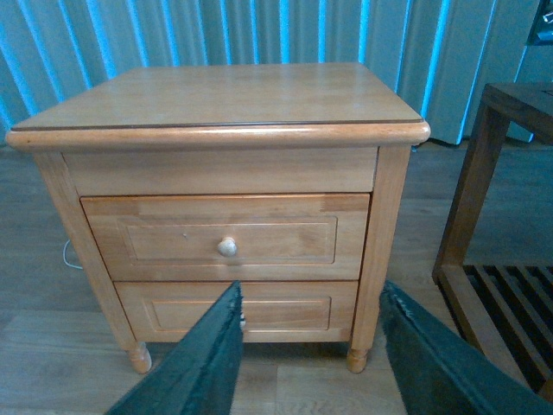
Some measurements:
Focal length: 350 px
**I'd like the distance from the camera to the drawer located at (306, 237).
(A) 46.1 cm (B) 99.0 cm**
(A)

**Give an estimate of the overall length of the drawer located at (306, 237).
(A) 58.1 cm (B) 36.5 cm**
(B)

